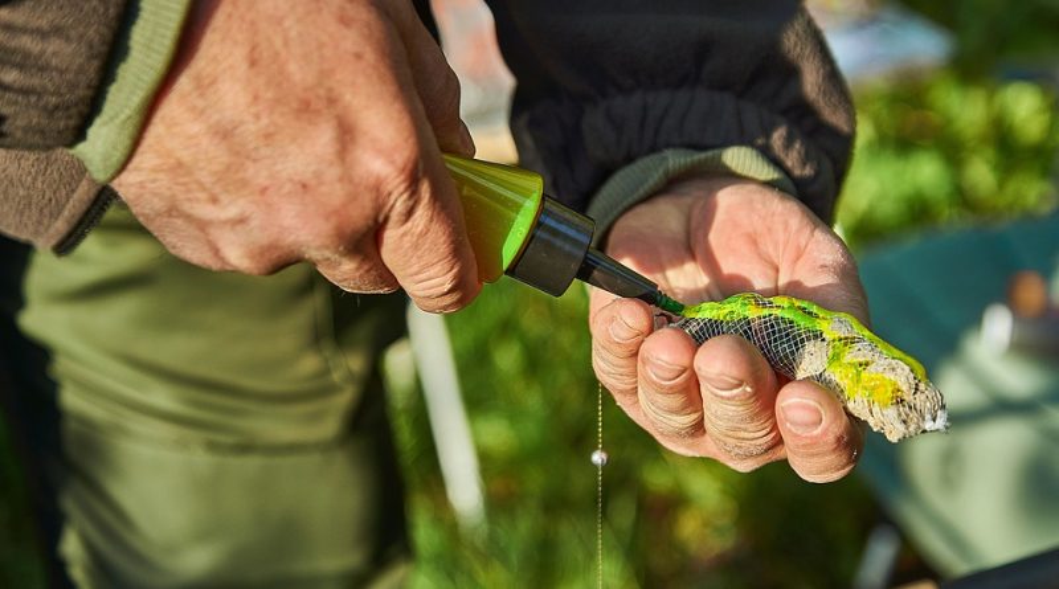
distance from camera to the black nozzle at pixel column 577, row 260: 524mm
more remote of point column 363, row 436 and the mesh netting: point column 363, row 436
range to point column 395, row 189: 463mm
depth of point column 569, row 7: 602mm
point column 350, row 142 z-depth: 456mm
